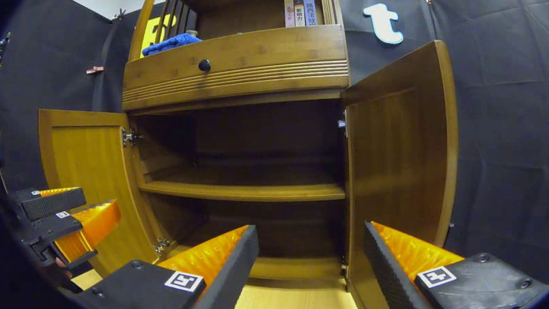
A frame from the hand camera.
Need the farther of the spot at (351, 218) and the spot at (436, 261) from the camera. The spot at (351, 218) is the farther one.
Looking at this photo, is the spot at (394, 245) farther from the camera than the spot at (347, 215)? Return a boolean. False
Depth of the spot at (287, 74) from the viewer? 39.1 centimeters from the camera.
Taking depth into account, what's the distance between the spot at (280, 83) and the spot at (347, 215)? approx 33.3 centimeters
Where along the depth axis is the spot at (188, 26), counting from the camera? Around 74.6 centimeters.
What distance is the spot at (280, 83) from the camera at? About 39.5 centimeters from the camera.
